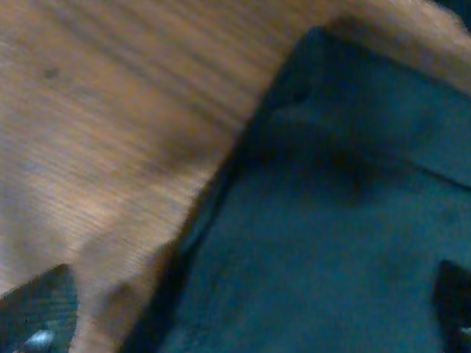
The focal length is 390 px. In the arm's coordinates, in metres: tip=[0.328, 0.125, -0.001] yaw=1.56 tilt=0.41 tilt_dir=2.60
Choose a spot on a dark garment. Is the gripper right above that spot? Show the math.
Dark garment: pixel (382, 180)
Spot straight below the gripper: (243, 261)
Offset right in the picture: about 0.043 m
Offset up in the picture: about 0.021 m
Picture right, in the arm's axes = (cos(yaw), sin(yaw)) = (cos(1.56), sin(1.56)) = (0.011, 1.000)
Picture up, in the arm's axes = (-sin(yaw), cos(yaw)) = (-1.000, 0.011)
Move = offset right * picture right + offset up * picture up = 0.043 * (0.011, 1.000) + 0.021 * (-1.000, 0.011) = (-0.021, 0.043) m
New position = tip + move = (0.328, 0.125) + (-0.021, 0.043) = (0.307, 0.168) m
Distance to move = sqrt((-0.021)^2 + 0.043^2) = 0.048 m
Lined up (within 0.02 m)? 0.048 >= 0.02, so no
